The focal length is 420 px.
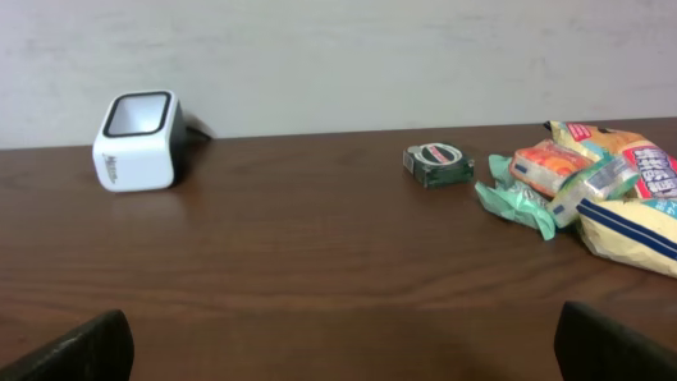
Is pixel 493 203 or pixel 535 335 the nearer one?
pixel 535 335

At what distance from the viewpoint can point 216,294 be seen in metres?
0.346

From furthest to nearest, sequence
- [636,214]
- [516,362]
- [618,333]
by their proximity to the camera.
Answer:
1. [636,214]
2. [516,362]
3. [618,333]

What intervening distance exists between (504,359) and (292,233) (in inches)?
8.72

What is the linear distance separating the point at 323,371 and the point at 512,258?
0.197 metres

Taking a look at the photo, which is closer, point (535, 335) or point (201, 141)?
point (535, 335)

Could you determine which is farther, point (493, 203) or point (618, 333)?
point (493, 203)

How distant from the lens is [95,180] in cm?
53.6

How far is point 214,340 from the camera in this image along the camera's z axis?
30.5 centimetres

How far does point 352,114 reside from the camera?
0.600 meters

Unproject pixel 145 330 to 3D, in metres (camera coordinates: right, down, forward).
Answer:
(-0.149, 0.108, 0.316)

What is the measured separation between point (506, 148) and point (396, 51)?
0.197 m

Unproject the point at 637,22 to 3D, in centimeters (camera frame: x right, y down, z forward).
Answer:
(40.3, -22.7, 55.8)

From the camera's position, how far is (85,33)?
0.533 meters

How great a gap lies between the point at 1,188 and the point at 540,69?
0.743 metres

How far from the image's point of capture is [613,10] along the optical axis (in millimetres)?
548

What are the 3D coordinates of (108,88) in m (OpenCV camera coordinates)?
(-0.319, -0.141, 0.572)

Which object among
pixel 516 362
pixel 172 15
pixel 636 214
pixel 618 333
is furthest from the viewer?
pixel 172 15

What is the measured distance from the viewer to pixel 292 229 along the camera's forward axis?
42.0 cm

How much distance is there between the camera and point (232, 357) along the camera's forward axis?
292 mm

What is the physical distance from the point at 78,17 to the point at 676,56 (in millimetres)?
808

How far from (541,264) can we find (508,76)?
325mm

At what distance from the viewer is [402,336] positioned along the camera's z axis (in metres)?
0.301
